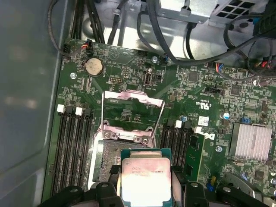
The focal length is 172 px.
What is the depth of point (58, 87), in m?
0.21
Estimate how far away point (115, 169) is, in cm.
14.2
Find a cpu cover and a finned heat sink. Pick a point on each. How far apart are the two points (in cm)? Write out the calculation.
Cpu cover: pixel (134, 96), depth: about 20.9 cm
Finned heat sink: pixel (252, 142), depth: about 21.2 cm
Gap in the image plane: about 15.9 cm
Depth gap = 21.2 - 20.9 = 0.3 cm
Distance = sqrt(gap in the image plane^2 + depth gap^2) = sqrt(15.9^2 + 0.3^2) = 15.9 cm
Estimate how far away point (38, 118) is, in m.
0.18
